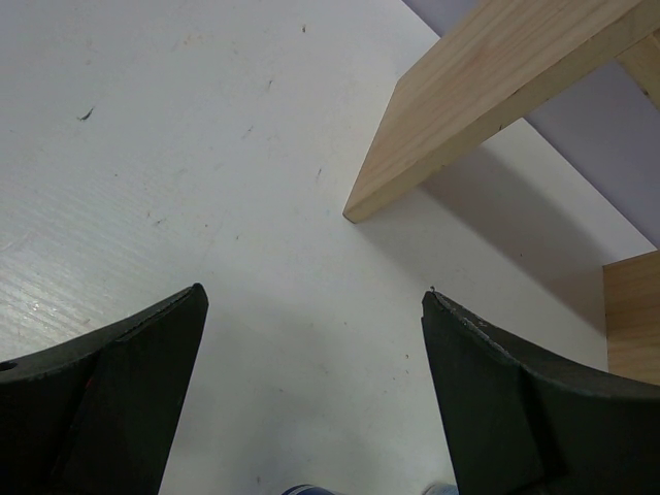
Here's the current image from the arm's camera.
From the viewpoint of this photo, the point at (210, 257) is 0.26 metres away.
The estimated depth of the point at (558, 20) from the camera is 0.21 metres.
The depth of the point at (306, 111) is 0.34 metres.
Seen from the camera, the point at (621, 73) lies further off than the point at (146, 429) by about 0.38 metres.
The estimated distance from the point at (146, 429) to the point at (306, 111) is 0.29 metres.
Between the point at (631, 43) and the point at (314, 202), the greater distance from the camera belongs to the point at (314, 202).
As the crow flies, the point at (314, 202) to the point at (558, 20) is 0.19 metres.
